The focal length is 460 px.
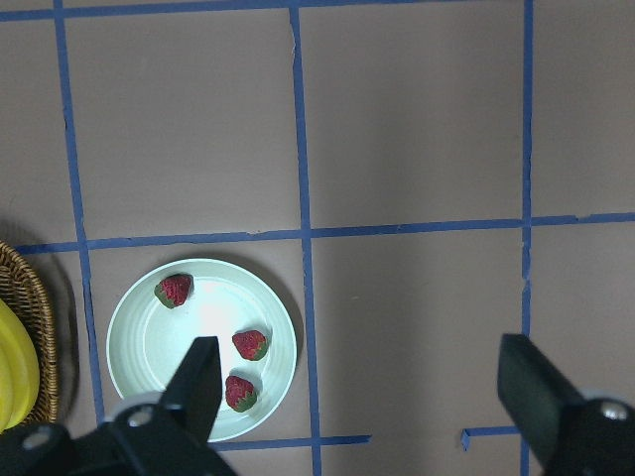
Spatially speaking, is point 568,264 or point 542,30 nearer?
point 542,30

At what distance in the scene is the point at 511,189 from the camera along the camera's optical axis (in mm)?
496

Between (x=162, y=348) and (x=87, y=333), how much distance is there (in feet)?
0.273

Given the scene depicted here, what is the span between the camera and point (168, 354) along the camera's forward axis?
506mm

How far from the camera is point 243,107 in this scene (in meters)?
0.480

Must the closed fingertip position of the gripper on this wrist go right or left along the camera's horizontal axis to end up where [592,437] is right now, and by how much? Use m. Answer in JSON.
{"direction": "right", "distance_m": 0.041}

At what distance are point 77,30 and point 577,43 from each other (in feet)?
1.680

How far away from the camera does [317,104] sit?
18.96 inches

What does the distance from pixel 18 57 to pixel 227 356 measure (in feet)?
1.238

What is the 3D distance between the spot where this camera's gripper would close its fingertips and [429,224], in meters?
0.358

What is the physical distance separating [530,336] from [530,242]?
0.348 feet

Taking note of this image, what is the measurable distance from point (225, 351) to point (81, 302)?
0.537 feet

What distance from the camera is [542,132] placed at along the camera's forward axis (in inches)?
19.29

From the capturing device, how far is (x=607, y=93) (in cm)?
48.7

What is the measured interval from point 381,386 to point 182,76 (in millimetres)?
394

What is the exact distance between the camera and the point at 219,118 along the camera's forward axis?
481mm

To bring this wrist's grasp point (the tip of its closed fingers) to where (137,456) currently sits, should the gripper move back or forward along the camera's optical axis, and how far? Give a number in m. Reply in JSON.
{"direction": "back", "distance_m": 0.074}

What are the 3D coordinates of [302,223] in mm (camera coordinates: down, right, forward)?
(-13, -25, 496)

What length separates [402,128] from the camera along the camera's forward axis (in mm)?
486

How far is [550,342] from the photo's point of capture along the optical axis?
518 mm

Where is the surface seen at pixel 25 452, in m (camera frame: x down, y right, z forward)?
(0.041, -0.057, 0.087)

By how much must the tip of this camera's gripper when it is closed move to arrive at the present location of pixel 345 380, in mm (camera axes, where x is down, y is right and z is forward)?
(122, 11, 359)

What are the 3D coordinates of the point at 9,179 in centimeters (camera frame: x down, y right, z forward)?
(-5.9, -33.1, 48.4)
